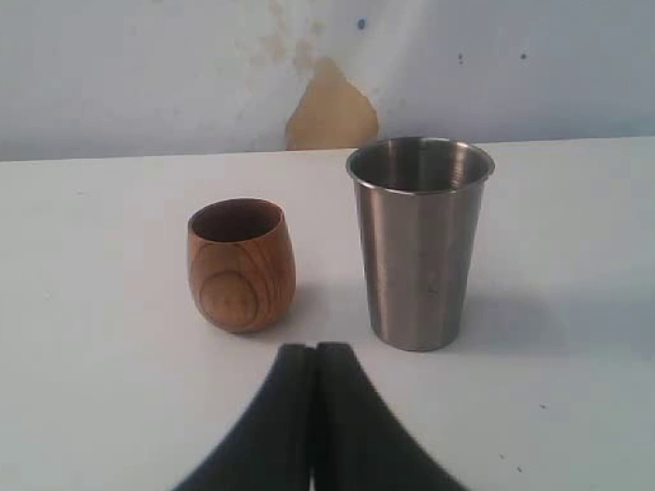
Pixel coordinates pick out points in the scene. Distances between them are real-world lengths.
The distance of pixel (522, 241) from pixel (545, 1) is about 0.285 m.
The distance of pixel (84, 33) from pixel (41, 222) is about 0.221 m.
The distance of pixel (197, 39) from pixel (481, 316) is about 0.427 m.
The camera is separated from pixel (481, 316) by 0.432 m.
